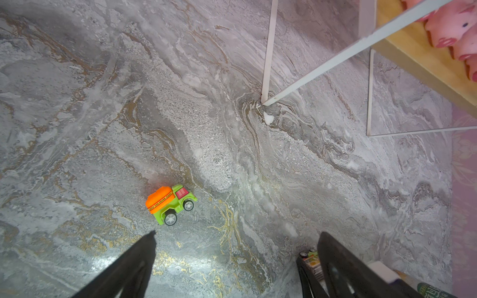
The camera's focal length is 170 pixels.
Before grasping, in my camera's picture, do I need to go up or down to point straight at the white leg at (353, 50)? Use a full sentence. To be aimed dead at the white leg at (353, 50), I should move in my camera view up.
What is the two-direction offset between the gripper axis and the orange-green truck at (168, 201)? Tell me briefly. The gripper should go 3.0 inches left and 1.9 inches down.
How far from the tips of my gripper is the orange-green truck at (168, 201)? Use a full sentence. The gap between the jaw tips and the orange-green truck at (168, 201) is about 4.7 inches.
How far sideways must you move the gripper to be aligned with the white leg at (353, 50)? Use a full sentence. The TCP must translate sideways to align with the white leg at (353, 50), by 3.9 inches right.
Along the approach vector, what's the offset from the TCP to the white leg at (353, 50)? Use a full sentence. Ignoring sideways offset, the white leg at (353, 50) is ahead of the fingertips along the approach axis by 3.8 inches.
